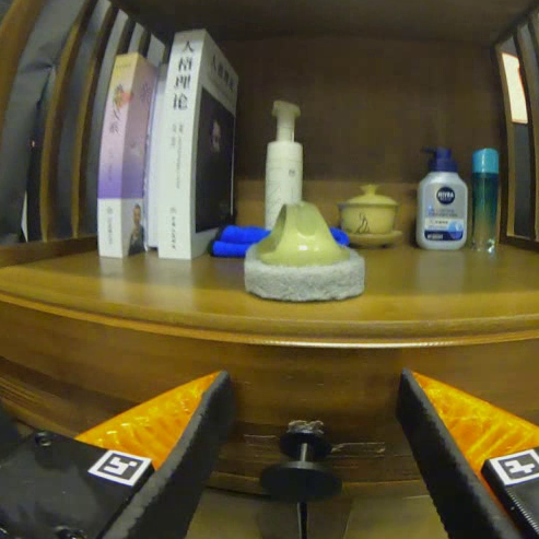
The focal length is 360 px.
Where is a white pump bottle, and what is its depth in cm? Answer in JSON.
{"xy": [283, 163], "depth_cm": 39.7}
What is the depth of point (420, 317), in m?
0.168
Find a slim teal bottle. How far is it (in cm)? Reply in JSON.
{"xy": [484, 197], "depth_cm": 41.3}
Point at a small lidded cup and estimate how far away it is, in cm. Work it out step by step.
Position in the image: (368, 217)
Endpoints: (340, 218), (397, 214)
Apparent size = √((397 - 340)² + (218 - 214)²) = 57 px
True size ≈ 6.7 cm
Distance = focal length × true size / apparent size = 360 × 6.7 / 57 = 42.3 cm
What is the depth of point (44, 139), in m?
0.258
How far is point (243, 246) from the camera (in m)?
0.339
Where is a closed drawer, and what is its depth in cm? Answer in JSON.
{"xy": [315, 394], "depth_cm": 15.3}
